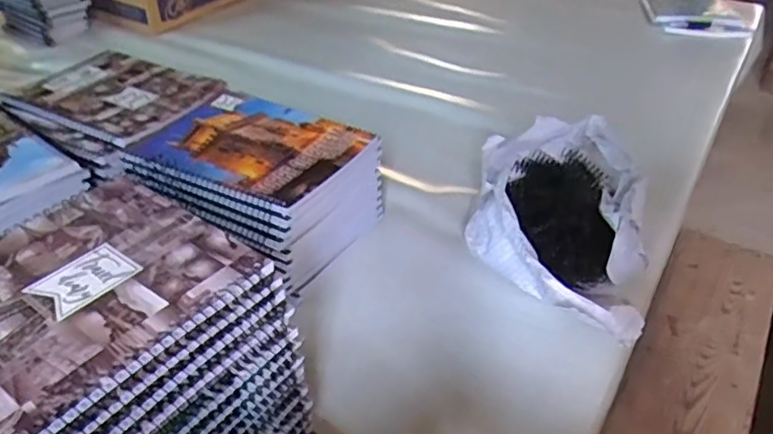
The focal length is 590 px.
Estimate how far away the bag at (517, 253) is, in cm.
56.7
